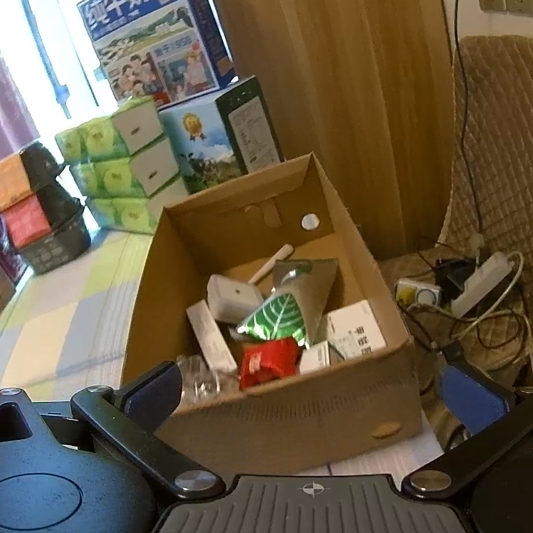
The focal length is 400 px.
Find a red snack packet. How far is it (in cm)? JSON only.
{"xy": [267, 361], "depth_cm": 33.5}
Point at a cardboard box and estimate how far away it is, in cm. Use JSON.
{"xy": [344, 409], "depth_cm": 27.0}
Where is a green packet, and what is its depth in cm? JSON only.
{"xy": [294, 308], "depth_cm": 39.7}
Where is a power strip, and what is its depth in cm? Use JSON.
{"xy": [496, 267], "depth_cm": 74.0}
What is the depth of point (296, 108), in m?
0.830
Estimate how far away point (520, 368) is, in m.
0.751
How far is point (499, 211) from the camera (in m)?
0.775
